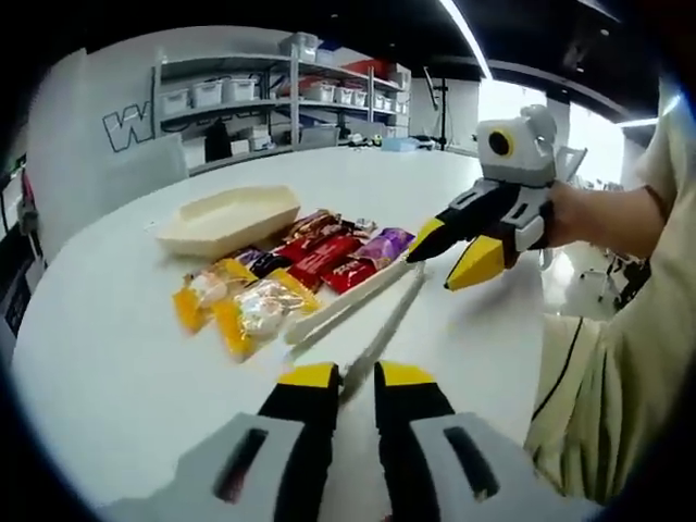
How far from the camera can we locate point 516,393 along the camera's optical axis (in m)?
0.098

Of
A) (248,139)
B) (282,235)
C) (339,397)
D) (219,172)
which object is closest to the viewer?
(339,397)

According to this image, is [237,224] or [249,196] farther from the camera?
[249,196]

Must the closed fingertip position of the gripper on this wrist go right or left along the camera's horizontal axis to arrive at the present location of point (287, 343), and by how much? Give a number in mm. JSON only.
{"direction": "left", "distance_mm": 39}

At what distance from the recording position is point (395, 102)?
3.447 metres

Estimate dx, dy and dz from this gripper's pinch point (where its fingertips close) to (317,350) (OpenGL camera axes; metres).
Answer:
(-0.020, -0.006, -0.012)

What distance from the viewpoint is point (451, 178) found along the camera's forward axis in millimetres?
603

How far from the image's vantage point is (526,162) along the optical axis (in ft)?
0.456

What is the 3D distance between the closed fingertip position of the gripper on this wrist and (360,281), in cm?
7.1

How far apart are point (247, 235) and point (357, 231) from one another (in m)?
0.125

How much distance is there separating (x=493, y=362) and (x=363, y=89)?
158.29 inches

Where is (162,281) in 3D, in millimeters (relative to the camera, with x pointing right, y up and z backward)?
(-208, -22, -187)

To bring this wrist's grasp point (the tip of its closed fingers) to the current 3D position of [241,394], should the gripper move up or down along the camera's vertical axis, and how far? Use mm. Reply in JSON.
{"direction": "down", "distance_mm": 26}

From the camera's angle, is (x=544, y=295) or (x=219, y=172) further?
(x=219, y=172)

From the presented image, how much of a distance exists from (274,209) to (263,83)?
2.889 m

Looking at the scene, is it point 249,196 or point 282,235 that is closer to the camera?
point 282,235

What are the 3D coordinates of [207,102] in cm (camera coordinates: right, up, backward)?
(-127.2, 139.0, -133.8)

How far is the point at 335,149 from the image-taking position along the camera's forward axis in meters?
1.260

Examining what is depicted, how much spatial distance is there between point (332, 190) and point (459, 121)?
531.6 cm

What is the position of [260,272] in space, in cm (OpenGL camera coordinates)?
(-8.0, -1.0, -18.9)

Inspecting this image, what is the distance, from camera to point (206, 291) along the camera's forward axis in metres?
0.155

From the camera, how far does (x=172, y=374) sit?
0.341 feet

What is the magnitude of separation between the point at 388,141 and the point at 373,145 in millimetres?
286

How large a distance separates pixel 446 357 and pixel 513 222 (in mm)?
112

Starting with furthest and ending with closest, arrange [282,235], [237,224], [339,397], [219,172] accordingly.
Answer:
[219,172], [237,224], [282,235], [339,397]

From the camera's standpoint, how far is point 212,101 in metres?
1.371

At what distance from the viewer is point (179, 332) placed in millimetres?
136
